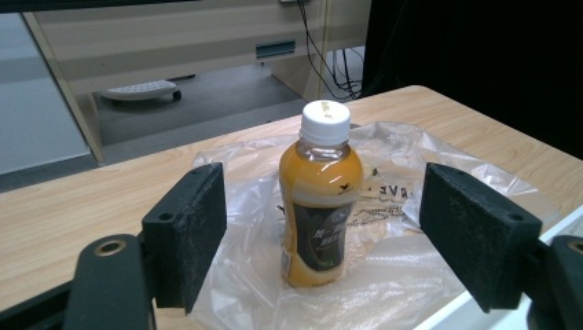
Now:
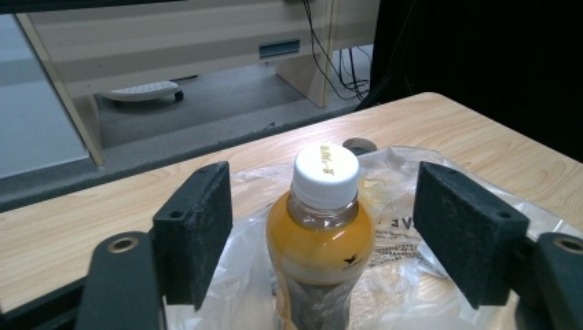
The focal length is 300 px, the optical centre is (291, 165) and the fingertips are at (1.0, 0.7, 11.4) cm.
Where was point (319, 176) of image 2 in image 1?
[321, 119]
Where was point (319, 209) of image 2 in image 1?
[321, 146]
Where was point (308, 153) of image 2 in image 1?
[313, 106]
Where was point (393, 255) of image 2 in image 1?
[381, 215]
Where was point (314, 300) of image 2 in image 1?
[316, 226]
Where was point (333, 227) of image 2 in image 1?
[331, 161]
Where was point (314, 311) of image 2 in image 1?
[316, 239]
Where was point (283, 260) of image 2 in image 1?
[293, 191]
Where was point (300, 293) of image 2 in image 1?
[305, 220]
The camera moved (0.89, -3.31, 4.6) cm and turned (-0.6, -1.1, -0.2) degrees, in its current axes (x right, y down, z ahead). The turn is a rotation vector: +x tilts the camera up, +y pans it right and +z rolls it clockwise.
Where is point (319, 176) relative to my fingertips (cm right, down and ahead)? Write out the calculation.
Match in image 1: (321, 119)
Lens distortion: small
With the camera's turn undone = (321, 119) rotated by (0.6, 1.1, 0.2) degrees = (327, 116)
Disparity in y = 116 − 176 = -60 px
Pixels from centre = 116 − 165 = -49 px
Depth = (focal length × move down − pixels from centre × move ahead) / disparity = (300 × (-3.31) − (-49) × 4.6) / (-60) = (-993 − (-225.4)) / (-60) = -767.6 / (-60) = 12.8 cm
Right of the camera = (x − centre x) × depth / focal length = (319 − 291) × 12.8 / 300 = 1.2 cm
Down from the camera = (y − centre y) × depth / focal length = (176 − 165) × 12.8 / 300 = 0.5 cm
From the fingertips = (right, down, depth) − fingertips = (1.2, 0.5, 12.8) − (1.0, 0.7, 11.4) = (0.2, -0.2, 1.4) cm
Would the fingertips close on that exact spot? maybe
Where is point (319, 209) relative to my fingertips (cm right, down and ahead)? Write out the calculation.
Match in image 1: (321, 146)
Lens distortion: small
With the camera's turn undone = (321, 146) rotated by (0.6, 1.1, 0.2) degrees = (327, 143)
Disparity in y = 143 − 209 = -66 px
Pixels from centre = 143 − 165 = -22 px
Depth = (focal length × move down − pixels from centre × move ahead) / disparity = (300 × (-3.31) − (-22) × 4.6) / (-66) = (-993 − (-101.2)) / (-66) = -891.8 / (-66) = 13.5 cm
Right of the camera = (x − centre x) × depth / focal length = (319 − 291) × 13.5 / 300 = 1.3 cm
Down from the camera = (y − centre y) × depth / focal length = (209 − 165) × 13.5 / 300 = 2.0 cm
From the fingertips = (right, down, depth) − fingertips = (1.3, 2.0, 13.5) − (1.0, 0.7, 11.4) = (0.3, 1.3, 2.1) cm
Would the fingertips close on that exact spot? no
